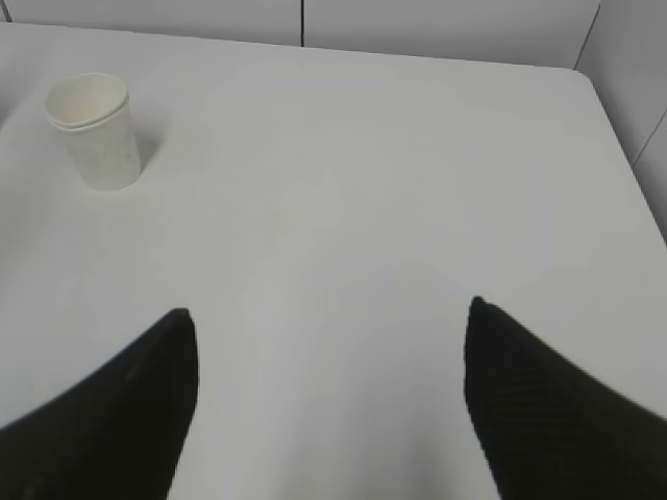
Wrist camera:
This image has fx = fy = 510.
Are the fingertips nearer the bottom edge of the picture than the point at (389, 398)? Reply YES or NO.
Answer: NO.
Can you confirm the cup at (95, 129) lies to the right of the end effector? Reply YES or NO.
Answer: NO.
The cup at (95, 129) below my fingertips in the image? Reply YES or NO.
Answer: NO.
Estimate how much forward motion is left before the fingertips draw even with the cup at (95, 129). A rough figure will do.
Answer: 34 cm in the pointing direction.
